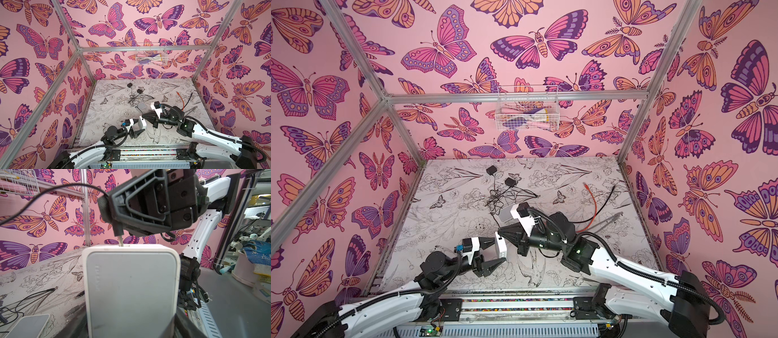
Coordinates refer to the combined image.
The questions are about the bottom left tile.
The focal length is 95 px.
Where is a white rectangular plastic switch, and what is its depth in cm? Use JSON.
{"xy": [132, 286], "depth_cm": 7.0}
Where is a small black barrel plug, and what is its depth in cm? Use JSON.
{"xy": [118, 228], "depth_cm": 7.6}
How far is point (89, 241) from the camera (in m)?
0.90
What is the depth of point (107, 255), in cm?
6.7
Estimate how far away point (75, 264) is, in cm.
56.6
